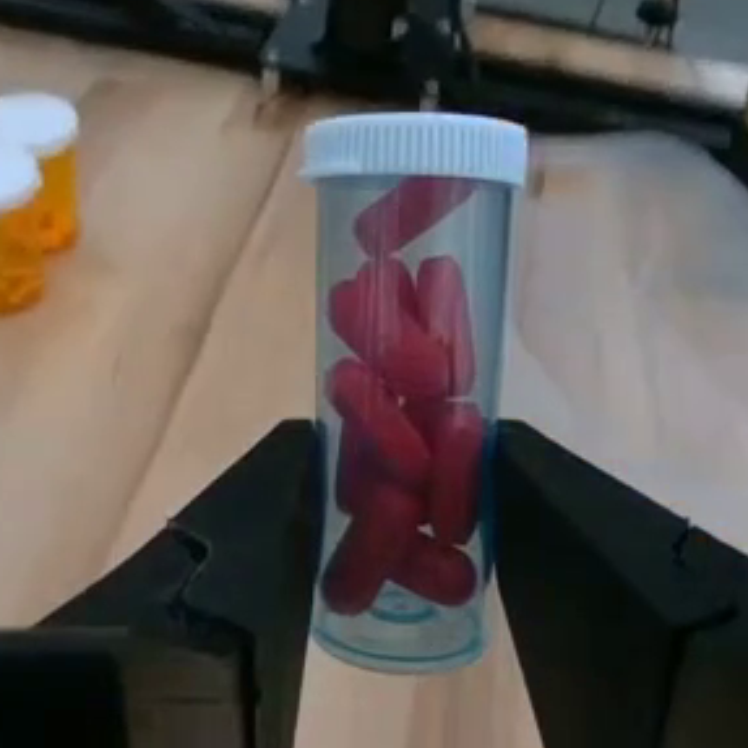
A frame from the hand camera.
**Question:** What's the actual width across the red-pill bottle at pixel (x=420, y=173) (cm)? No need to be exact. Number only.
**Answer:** 2

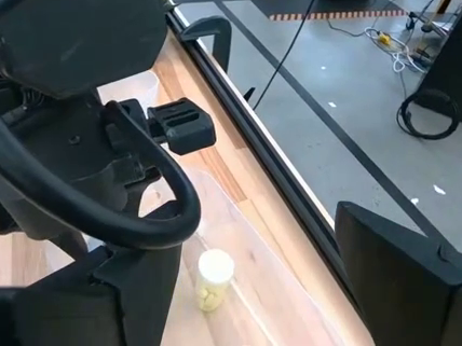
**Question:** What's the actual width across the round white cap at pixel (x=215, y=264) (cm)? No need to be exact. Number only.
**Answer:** 3

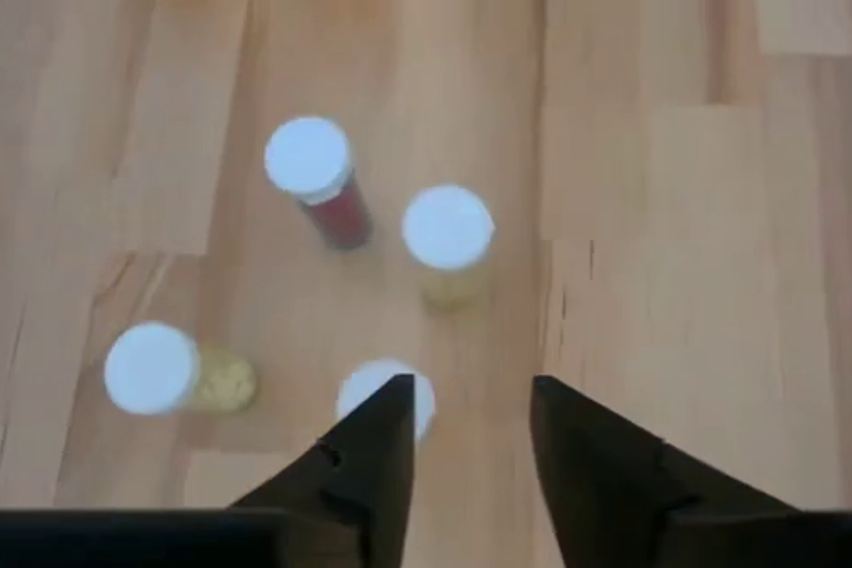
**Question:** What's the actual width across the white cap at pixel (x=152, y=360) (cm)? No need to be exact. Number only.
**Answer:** 3

